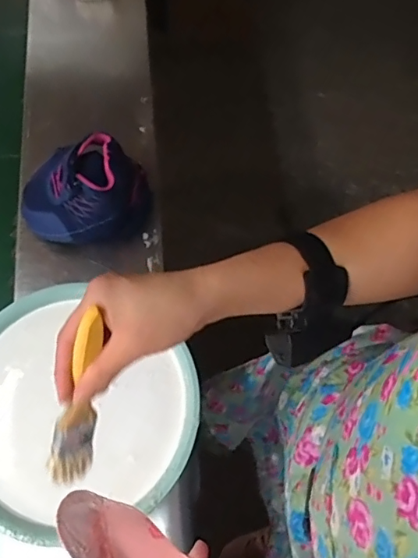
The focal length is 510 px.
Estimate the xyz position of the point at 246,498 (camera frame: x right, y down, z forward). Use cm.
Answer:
(9.3, 54.1, 125.6)

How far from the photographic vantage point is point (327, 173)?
1.711 meters

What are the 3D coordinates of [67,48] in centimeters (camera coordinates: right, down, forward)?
(-34.2, -55.6, 120.3)

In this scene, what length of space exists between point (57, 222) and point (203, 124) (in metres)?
0.982

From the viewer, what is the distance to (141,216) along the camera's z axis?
2.693ft

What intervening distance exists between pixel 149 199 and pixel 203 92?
3.164ft

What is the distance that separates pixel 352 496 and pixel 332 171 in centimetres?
151.5

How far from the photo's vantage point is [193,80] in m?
1.721

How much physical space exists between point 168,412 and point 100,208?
0.308 m

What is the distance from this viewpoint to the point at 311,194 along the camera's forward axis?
68.76 inches

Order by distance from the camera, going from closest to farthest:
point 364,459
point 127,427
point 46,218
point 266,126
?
point 364,459 < point 127,427 < point 46,218 < point 266,126

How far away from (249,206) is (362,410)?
1455 millimetres

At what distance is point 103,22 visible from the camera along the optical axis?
3.403ft

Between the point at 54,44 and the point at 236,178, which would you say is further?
the point at 236,178

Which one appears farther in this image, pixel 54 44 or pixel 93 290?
pixel 54 44

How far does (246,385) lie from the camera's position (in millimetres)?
757

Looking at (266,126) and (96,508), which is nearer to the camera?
(96,508)

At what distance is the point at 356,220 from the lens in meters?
0.413

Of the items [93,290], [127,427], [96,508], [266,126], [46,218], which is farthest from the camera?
[266,126]

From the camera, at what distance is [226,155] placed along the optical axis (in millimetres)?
1667

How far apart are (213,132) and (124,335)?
1.385 meters

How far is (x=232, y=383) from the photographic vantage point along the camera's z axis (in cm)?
76.9

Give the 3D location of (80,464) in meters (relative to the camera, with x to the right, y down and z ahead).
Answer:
(-0.103, 0.148, 0.402)
